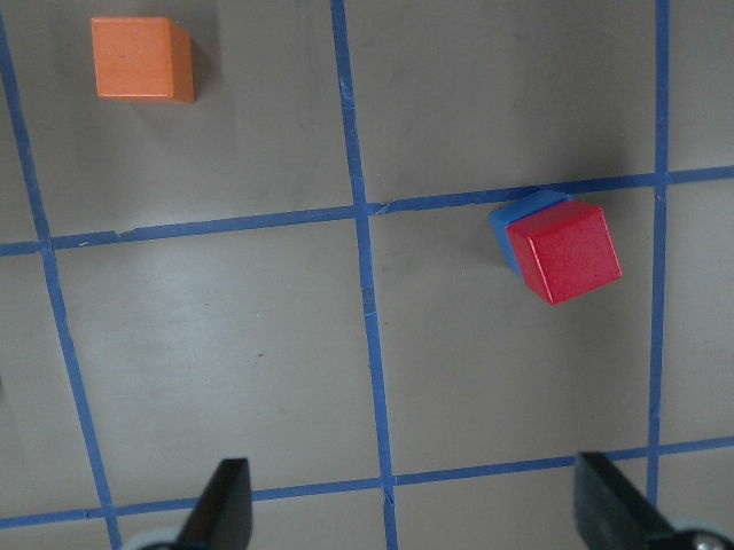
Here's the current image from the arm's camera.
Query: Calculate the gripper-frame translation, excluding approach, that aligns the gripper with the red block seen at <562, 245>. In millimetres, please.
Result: 106 millimetres right / 59 millimetres up
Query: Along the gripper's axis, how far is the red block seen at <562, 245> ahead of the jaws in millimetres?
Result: Approximately 177 millimetres
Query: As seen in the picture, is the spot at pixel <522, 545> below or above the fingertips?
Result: Below
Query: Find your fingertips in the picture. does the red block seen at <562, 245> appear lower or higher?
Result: Higher
